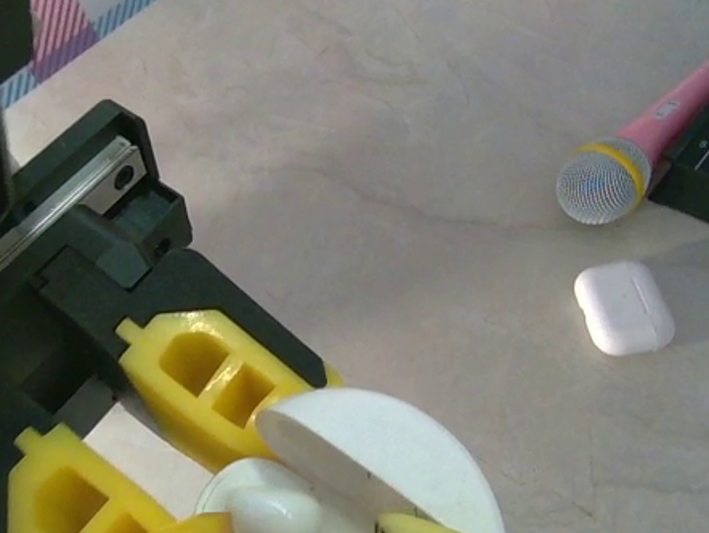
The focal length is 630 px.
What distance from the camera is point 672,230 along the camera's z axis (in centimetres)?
42.7

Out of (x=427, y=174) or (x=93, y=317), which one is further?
(x=427, y=174)

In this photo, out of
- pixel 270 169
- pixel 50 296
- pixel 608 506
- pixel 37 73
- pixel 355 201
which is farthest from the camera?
pixel 37 73

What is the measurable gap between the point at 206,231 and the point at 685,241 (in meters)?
0.333

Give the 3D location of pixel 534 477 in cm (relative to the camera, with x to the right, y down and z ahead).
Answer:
(10.0, 11.8, 35.4)

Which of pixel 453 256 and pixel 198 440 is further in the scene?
pixel 453 256

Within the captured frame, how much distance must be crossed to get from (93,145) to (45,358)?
0.045 meters

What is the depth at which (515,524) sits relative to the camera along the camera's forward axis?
342 mm

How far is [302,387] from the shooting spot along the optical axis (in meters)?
0.118

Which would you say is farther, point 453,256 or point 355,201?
point 355,201

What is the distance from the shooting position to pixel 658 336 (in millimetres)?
371

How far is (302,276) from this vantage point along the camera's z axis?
451 millimetres

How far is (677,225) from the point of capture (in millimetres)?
428

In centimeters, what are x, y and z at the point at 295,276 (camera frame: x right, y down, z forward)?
(-4.3, 0.8, 45.2)

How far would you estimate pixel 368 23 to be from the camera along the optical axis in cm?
59.4

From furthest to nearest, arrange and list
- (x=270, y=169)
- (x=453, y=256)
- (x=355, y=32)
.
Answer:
(x=355, y=32), (x=270, y=169), (x=453, y=256)

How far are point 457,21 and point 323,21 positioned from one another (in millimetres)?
125

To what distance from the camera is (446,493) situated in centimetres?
9.4

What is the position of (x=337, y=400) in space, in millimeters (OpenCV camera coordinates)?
(-3, 21, 99)

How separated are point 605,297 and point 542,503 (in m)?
0.125

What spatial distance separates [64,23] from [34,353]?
2.223 feet

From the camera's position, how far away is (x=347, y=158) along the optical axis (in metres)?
0.507

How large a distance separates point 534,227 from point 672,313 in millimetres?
101
